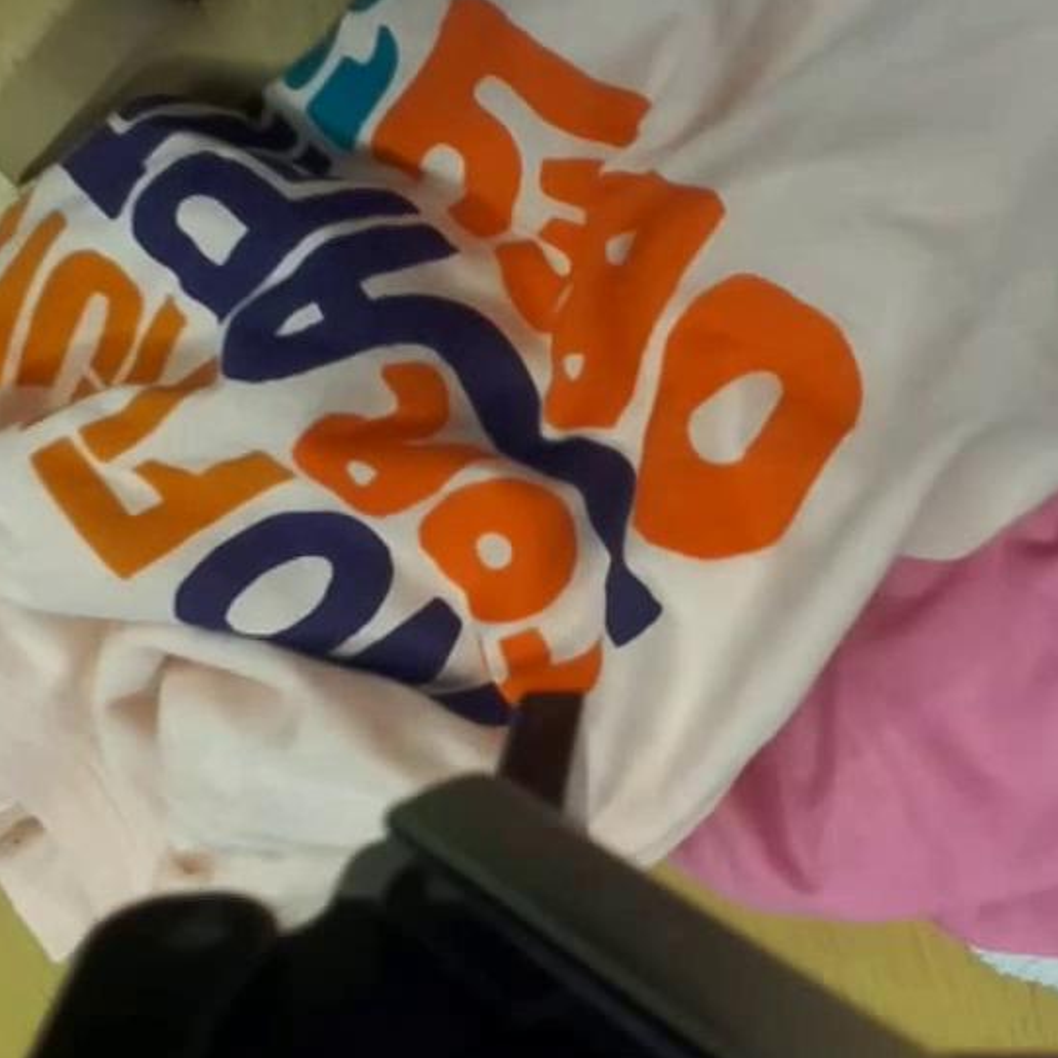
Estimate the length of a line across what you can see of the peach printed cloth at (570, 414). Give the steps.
Actual span ~ 15.4 cm
Edges: (299, 64), (795, 705)
Apparent span = sqrt((795 - 299)**2 + (705 - 64)**2) = 810 px
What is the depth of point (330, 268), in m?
0.256
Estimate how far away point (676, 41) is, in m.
0.231
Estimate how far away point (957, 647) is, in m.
0.261
